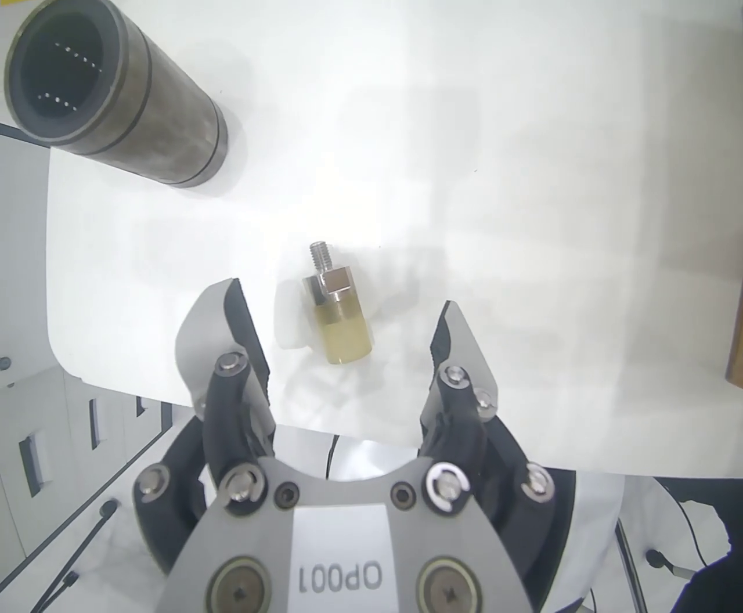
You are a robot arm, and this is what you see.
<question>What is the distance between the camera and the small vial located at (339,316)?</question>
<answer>0.14 m.</answer>
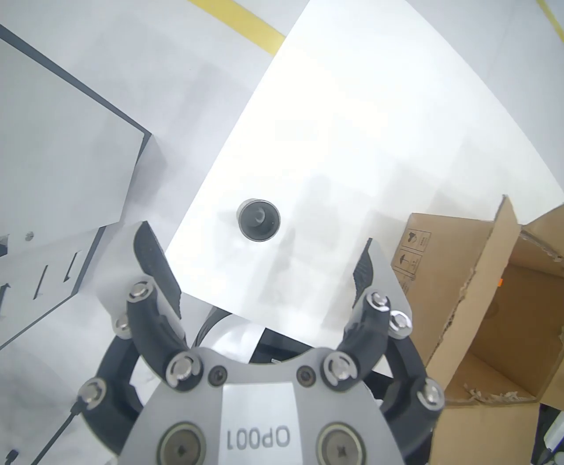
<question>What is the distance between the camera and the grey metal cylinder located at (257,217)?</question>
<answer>0.26 m.</answer>
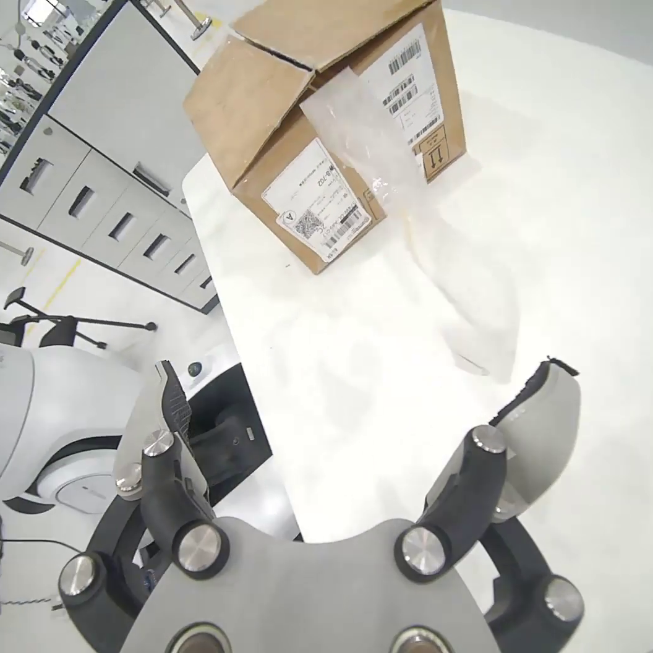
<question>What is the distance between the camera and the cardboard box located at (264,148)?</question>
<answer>0.27 m.</answer>
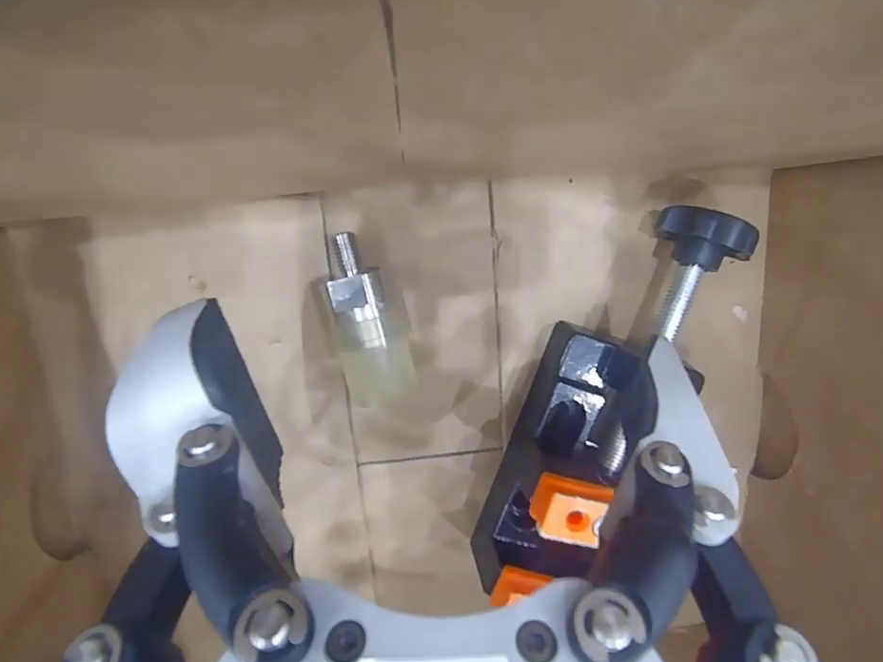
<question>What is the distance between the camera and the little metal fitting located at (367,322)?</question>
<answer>0.16 m.</answer>
